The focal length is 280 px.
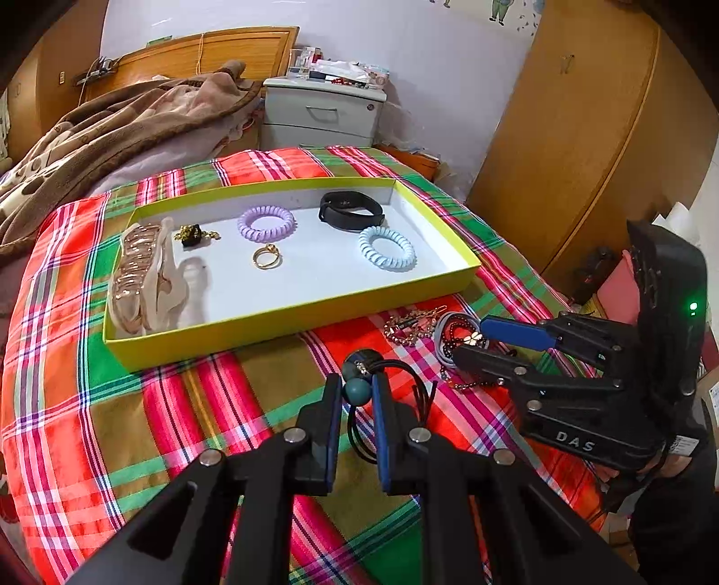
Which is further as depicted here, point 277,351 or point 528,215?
point 528,215

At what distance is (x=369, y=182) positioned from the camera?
0.920 feet

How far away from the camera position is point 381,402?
0.315 feet

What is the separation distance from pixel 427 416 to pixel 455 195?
1.494 meters

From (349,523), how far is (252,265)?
7.31 inches

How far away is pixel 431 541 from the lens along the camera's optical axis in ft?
0.137

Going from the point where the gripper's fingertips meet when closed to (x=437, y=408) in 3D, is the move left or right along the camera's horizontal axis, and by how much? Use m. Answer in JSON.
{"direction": "right", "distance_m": 0.052}

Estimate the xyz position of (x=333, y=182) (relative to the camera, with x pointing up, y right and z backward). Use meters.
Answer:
(0.131, -0.023, -0.263)

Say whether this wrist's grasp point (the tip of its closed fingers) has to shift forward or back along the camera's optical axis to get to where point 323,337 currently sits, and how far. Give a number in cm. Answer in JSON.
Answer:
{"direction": "forward", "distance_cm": 4.7}

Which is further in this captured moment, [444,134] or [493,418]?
[444,134]

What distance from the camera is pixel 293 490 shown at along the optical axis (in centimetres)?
6.4

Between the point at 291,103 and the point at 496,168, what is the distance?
94.3 centimetres

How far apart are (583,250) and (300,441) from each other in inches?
37.04

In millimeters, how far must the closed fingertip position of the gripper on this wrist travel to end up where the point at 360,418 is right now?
33

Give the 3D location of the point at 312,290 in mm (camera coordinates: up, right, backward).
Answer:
(14, -31, -199)

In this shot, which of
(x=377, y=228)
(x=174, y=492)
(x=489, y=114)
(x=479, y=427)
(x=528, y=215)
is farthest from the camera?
(x=489, y=114)

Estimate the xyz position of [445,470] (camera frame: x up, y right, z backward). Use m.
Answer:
(-0.043, 0.024, -0.063)

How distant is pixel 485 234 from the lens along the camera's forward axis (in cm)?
32.7

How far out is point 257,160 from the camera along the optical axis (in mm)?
308

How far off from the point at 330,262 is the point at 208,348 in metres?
0.119

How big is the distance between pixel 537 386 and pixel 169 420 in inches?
7.75

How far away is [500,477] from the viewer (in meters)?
0.057

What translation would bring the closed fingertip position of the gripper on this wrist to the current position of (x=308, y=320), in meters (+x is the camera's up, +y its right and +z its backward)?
(0.029, -0.028, -0.034)

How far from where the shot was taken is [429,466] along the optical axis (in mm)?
65

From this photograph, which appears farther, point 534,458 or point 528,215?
point 528,215

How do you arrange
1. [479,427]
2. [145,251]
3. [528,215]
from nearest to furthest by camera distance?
[145,251]
[479,427]
[528,215]

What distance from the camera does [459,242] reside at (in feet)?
0.768
